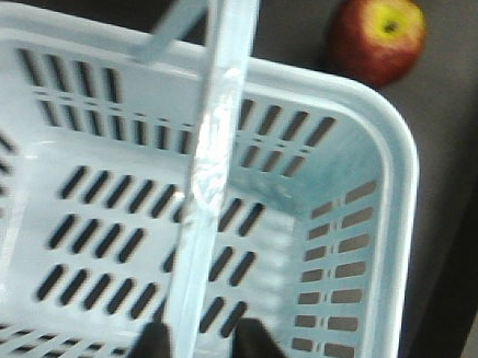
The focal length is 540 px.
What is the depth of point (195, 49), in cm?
28.4
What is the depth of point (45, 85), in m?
0.330
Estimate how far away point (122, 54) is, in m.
0.289
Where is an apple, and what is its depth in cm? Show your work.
Position in the image: (376, 32)
Edges: (333, 19), (421, 51)
Apparent span = √((421 − 333)² + (51 − 19)²) = 94 px
Real span ≈ 7.0 cm
Distance = focal length × real span ÷ apparent span = 540 × 7.0 ÷ 94 = 40.2 cm
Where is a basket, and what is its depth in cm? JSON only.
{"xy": [53, 195], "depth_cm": 41.8}
